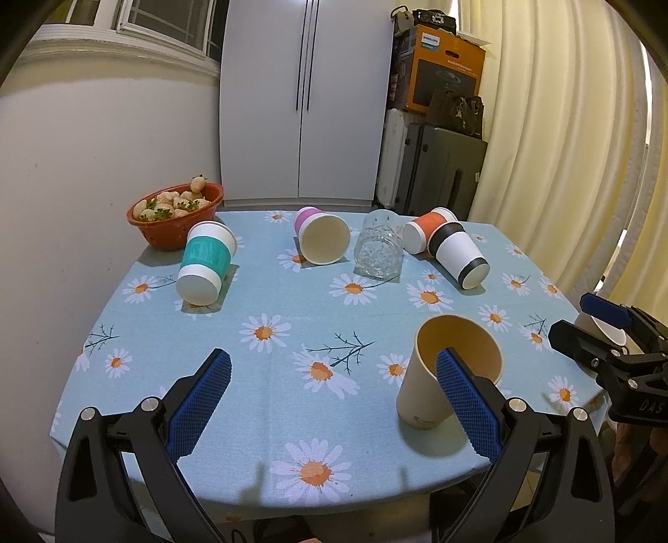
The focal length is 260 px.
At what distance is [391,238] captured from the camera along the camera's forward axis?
1.116ft

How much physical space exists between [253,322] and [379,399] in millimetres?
158

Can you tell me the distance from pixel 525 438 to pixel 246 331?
26.6 centimetres

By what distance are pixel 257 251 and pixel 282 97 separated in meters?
1.318

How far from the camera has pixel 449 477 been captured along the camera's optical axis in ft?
0.496

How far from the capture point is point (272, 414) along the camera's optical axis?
195 mm

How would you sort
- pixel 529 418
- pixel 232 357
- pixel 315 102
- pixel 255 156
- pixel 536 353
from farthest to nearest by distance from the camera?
pixel 255 156, pixel 315 102, pixel 536 353, pixel 232 357, pixel 529 418

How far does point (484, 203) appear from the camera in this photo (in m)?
1.115

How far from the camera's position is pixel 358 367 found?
24.4 centimetres

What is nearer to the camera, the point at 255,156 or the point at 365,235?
the point at 365,235

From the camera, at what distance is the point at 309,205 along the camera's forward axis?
5.483ft

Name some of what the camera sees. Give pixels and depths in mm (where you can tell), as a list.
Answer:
- tan paper cup [421,387]: 157 mm
- orange cup [425,228]: 396 mm
- blue daisy tablecloth [292,317]: 290 mm
- pink cup [321,240]: 359 mm
- black-banded white cup [459,259]: 348 mm
- clear glass [378,249]

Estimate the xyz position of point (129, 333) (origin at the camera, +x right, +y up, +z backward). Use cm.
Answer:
(-24.9, -6.5, -23.4)

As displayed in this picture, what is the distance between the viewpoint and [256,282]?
0.335 meters

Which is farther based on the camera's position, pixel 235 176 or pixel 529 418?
pixel 235 176

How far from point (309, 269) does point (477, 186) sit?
1180 millimetres

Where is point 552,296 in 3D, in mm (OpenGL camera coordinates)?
(420, -34, -365)

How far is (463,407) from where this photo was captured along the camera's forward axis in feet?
0.253
